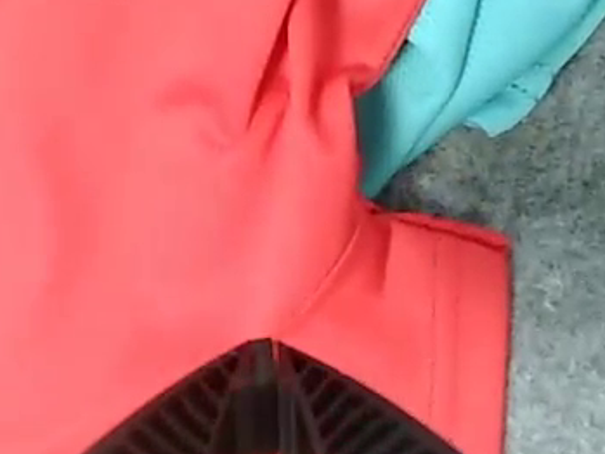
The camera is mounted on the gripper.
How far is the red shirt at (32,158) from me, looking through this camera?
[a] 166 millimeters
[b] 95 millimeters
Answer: a
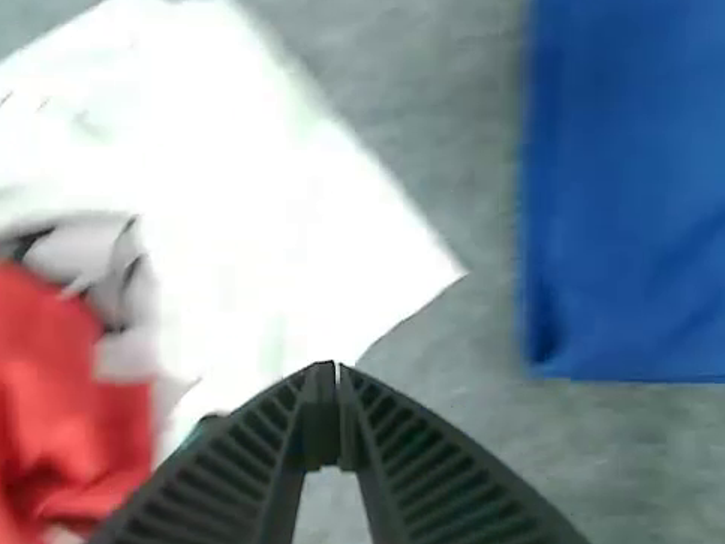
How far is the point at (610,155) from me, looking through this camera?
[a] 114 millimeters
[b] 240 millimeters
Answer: b
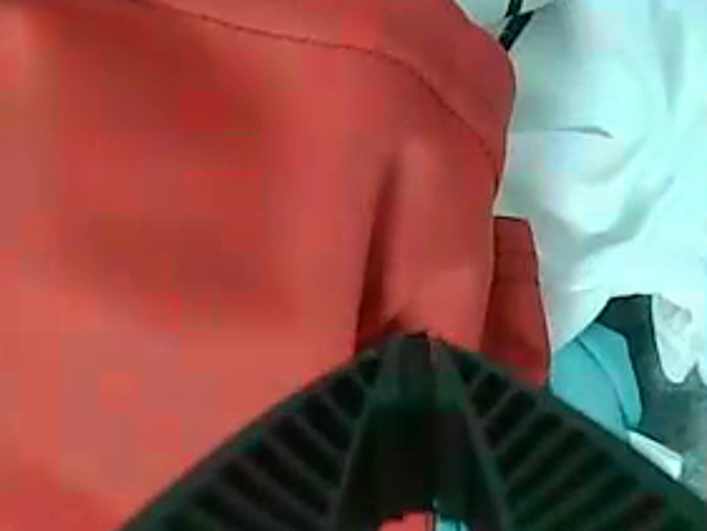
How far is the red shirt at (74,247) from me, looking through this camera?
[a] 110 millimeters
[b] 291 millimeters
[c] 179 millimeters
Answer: c
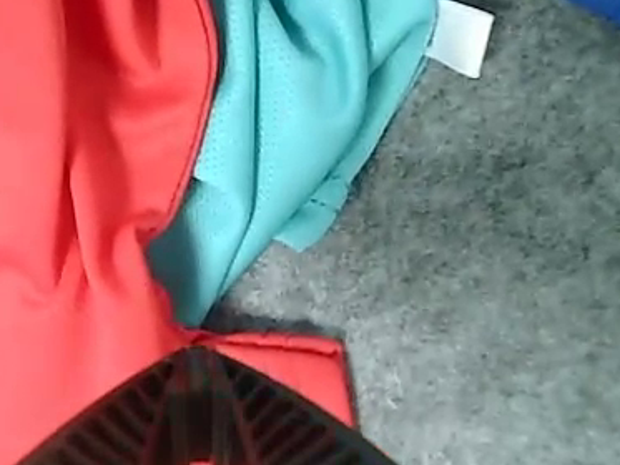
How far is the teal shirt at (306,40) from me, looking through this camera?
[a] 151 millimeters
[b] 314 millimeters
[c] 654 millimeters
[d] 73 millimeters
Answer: a
